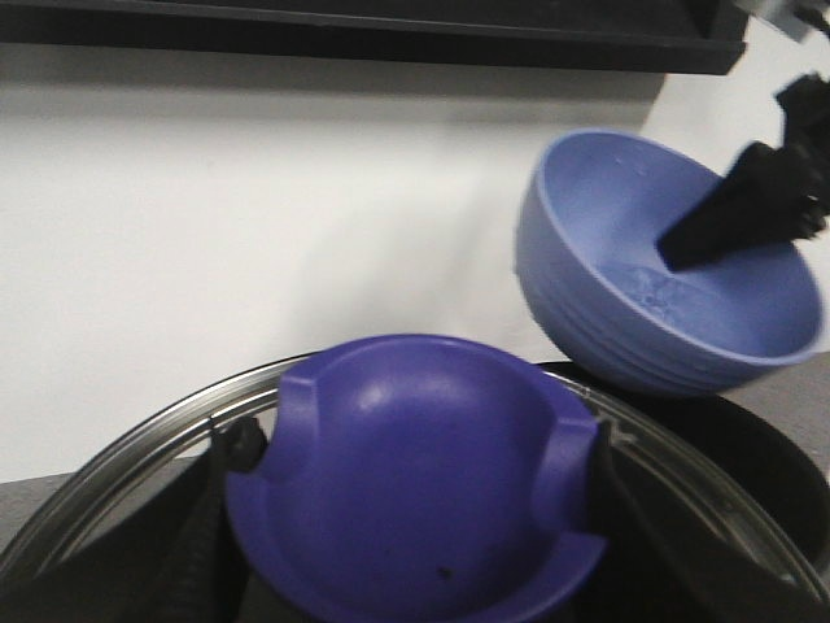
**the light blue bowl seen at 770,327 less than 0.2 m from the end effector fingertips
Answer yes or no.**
no

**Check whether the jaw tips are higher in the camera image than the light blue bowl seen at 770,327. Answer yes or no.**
no

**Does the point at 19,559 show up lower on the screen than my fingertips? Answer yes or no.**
yes

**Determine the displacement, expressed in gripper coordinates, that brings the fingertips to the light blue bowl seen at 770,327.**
right by 0.177 m; down by 0.058 m; forward by 0.189 m

